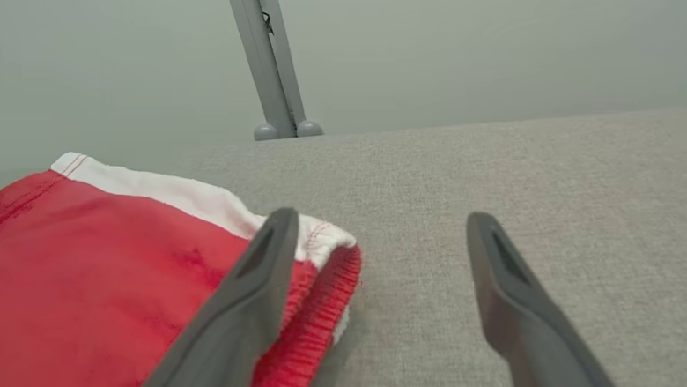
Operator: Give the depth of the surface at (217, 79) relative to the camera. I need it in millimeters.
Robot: 648 mm
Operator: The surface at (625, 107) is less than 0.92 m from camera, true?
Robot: Yes
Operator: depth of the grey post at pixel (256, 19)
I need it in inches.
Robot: 23.4 in
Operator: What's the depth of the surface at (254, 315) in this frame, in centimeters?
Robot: 8.1 cm
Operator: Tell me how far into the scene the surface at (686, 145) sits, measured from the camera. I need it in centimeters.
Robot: 26.3 cm
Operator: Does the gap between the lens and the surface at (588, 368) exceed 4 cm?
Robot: Yes
